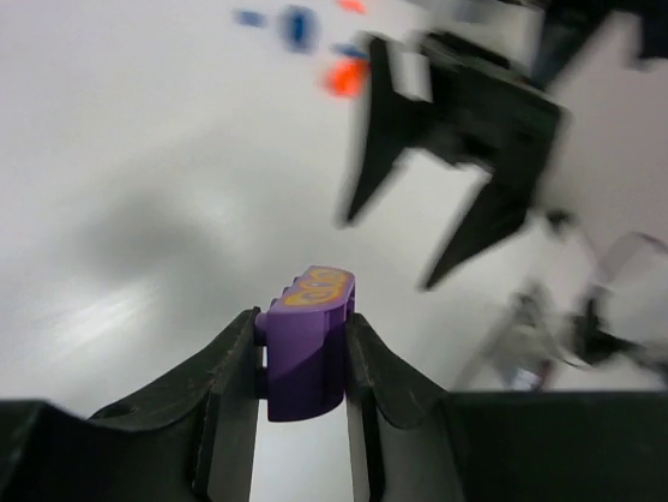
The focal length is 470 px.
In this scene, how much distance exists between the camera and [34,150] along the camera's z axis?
0.380m

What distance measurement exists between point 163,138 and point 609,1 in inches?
14.50

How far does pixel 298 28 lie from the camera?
0.591 metres

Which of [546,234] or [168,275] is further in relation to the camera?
[546,234]

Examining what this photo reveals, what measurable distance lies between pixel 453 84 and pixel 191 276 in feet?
0.929

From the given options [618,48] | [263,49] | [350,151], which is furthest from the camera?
[618,48]

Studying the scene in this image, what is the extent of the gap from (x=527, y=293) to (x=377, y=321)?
32.7 cm

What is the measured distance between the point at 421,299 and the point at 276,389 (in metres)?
0.498

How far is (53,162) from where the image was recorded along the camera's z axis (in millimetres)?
386

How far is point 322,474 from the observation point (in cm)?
46.0

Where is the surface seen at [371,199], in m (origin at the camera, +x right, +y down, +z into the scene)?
(0.026, -0.036, 0.339)

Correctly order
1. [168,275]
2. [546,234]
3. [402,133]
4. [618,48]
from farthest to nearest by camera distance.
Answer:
[546,234] > [618,48] > [168,275] > [402,133]

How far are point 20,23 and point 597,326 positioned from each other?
2.298 feet

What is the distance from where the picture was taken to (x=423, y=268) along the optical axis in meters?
0.623

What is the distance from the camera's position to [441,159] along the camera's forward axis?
1.089 feet

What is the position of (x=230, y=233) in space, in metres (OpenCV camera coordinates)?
(-0.103, -0.017, 0.467)

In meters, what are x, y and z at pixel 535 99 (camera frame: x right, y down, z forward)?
(0.095, -0.071, 0.224)

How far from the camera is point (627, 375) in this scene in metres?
0.861

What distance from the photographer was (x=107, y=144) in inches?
16.40

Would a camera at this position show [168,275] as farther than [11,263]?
Yes

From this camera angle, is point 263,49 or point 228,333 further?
point 263,49

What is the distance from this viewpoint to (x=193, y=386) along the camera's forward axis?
3.36 inches

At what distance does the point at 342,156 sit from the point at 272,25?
0.582 ft
